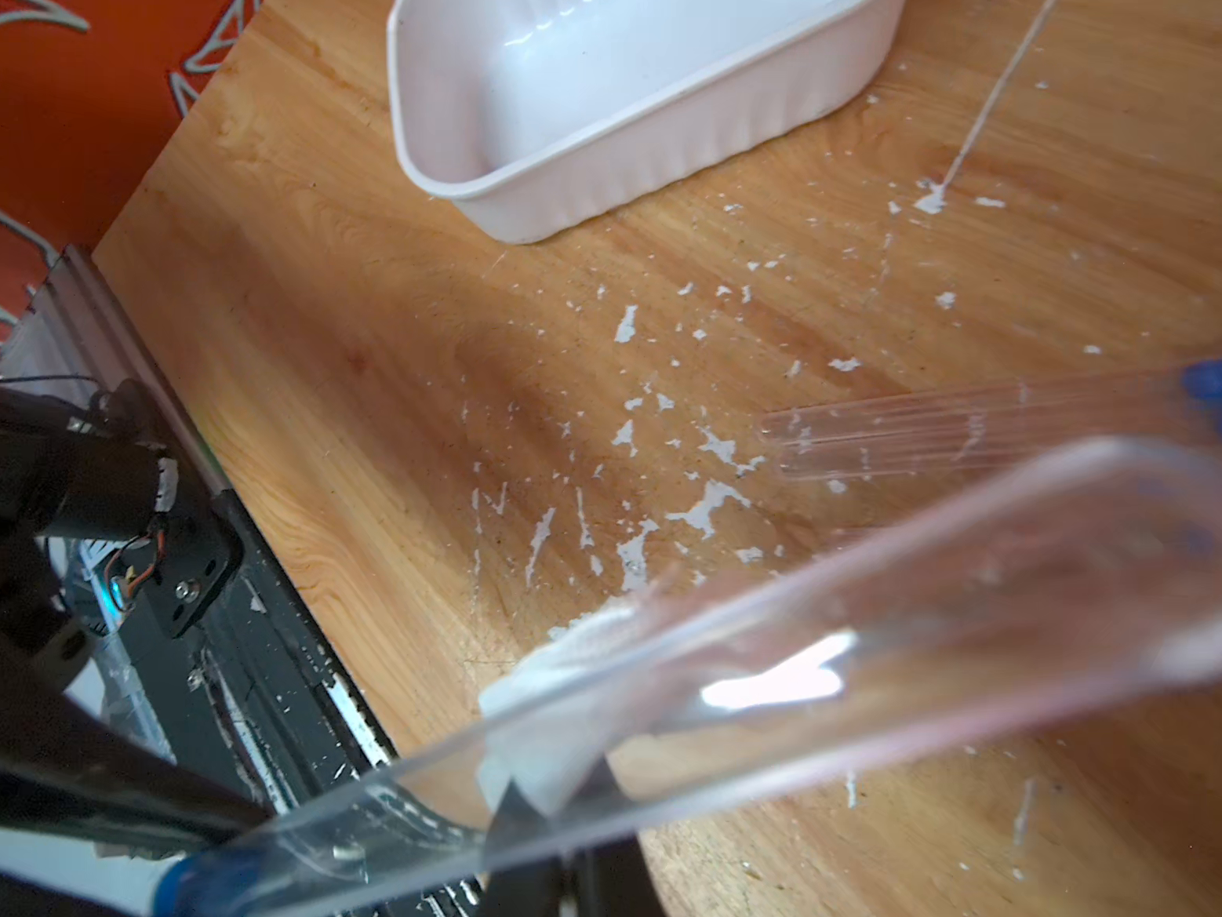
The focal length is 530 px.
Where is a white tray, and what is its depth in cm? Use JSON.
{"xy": [562, 98], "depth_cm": 31.5}
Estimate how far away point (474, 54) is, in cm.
32.5
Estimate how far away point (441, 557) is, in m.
0.283
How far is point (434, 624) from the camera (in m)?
0.276
